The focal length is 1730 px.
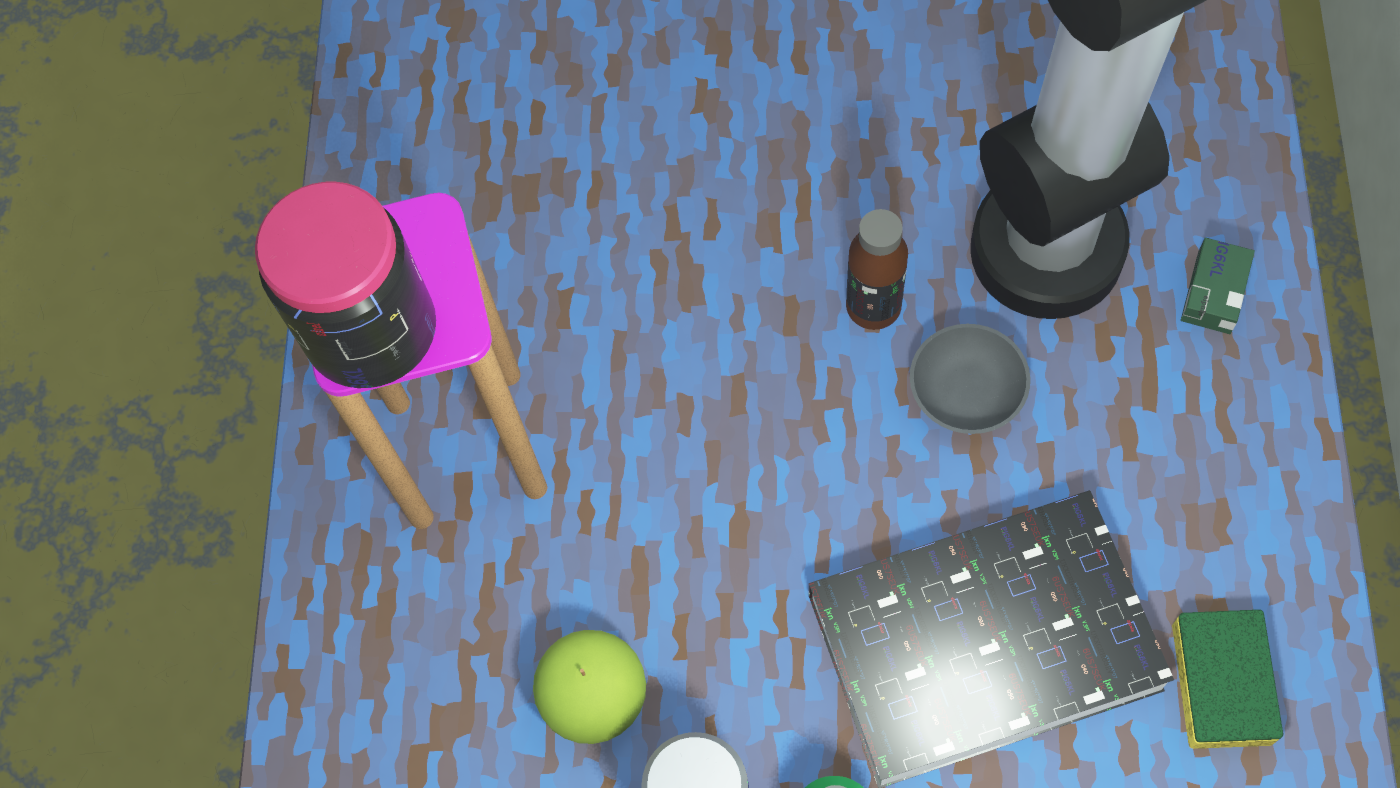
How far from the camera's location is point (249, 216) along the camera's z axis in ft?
7.325

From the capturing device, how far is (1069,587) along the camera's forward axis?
1191mm

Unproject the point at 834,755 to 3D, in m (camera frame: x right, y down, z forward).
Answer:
(0.093, 0.249, 1.189)

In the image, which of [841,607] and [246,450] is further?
[246,450]

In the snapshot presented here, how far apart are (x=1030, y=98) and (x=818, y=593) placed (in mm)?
455

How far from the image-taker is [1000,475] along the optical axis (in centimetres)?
126.1

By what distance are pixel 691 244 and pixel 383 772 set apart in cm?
45.9

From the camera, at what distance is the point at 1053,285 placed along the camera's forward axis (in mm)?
1279

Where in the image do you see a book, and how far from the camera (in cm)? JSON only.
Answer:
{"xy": [987, 638], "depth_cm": 118.1}

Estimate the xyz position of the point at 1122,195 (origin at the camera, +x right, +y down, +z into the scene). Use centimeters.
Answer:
(28.8, -13.5, 117.9)

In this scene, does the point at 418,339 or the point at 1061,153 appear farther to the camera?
the point at 1061,153

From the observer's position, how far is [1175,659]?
120.2 centimetres

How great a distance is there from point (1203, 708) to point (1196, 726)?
1.3 cm

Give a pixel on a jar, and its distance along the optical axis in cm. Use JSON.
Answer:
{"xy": [345, 284], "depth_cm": 92.2}

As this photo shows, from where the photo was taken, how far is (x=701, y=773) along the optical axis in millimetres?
1068

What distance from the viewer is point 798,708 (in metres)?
1.203

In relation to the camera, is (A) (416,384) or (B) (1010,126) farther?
(A) (416,384)

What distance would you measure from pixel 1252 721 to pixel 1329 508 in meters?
0.180

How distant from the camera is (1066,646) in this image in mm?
1176
